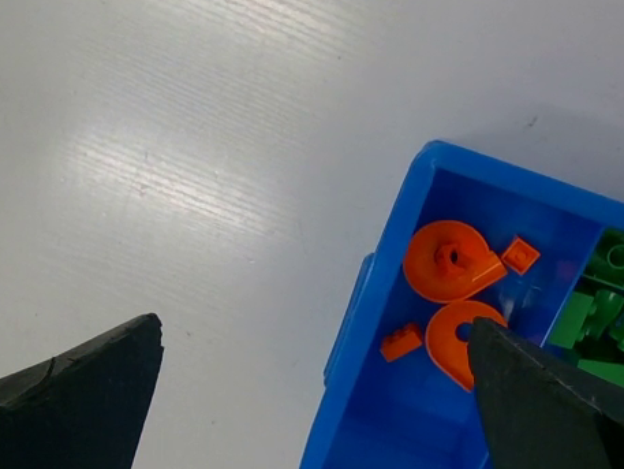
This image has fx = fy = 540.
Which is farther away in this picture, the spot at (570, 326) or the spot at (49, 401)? the spot at (570, 326)
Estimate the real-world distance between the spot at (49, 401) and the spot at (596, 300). 27.1 centimetres
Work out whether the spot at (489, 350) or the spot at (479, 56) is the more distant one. the spot at (479, 56)
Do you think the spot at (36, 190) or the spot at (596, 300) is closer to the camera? the spot at (596, 300)
